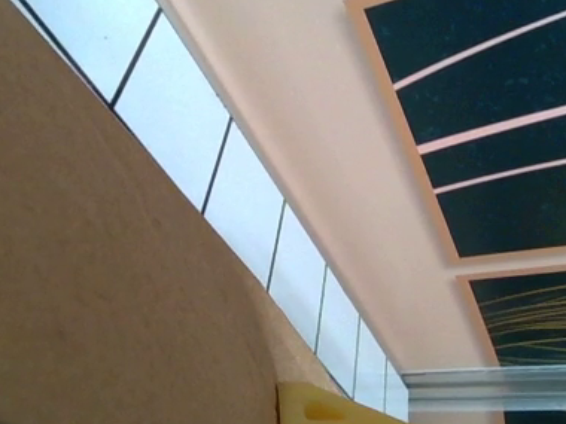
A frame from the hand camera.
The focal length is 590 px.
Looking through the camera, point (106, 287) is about 60 millimeters away.
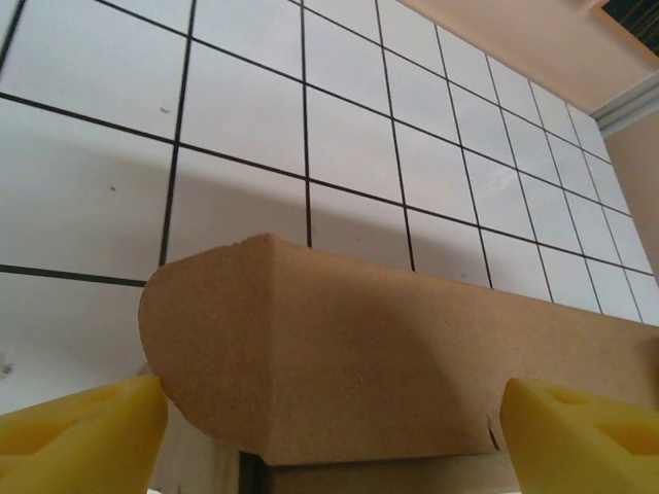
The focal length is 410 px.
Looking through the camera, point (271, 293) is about 90 millimeters away.
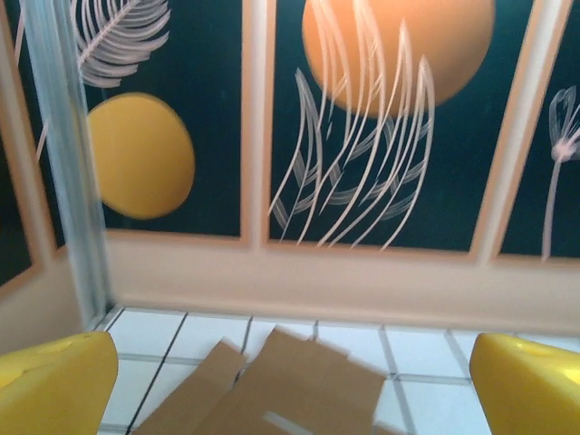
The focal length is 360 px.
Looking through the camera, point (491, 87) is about 458 millimeters away.
